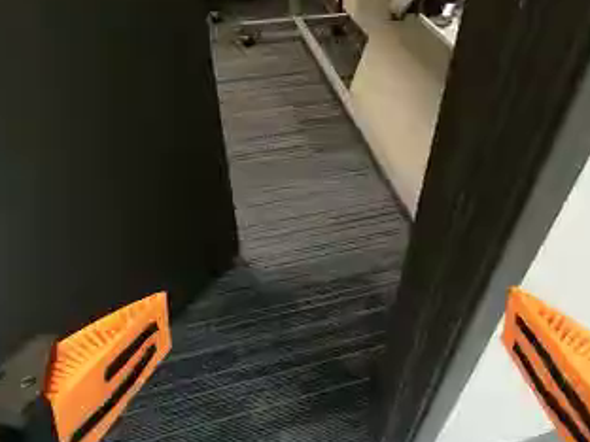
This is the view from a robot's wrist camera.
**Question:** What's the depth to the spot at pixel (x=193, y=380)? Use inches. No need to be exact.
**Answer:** 42 inches or so.

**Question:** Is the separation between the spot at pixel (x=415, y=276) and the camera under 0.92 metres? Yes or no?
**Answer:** yes

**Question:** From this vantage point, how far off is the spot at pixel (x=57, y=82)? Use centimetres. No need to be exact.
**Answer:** 65 centimetres, roughly.

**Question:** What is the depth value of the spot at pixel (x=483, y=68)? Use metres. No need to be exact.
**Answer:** About 0.31 metres from the camera.

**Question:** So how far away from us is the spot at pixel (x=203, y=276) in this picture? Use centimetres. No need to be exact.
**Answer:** Looks like 120 centimetres.

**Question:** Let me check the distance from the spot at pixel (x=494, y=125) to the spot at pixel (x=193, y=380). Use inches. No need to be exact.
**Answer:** Roughly 37 inches in a straight line.

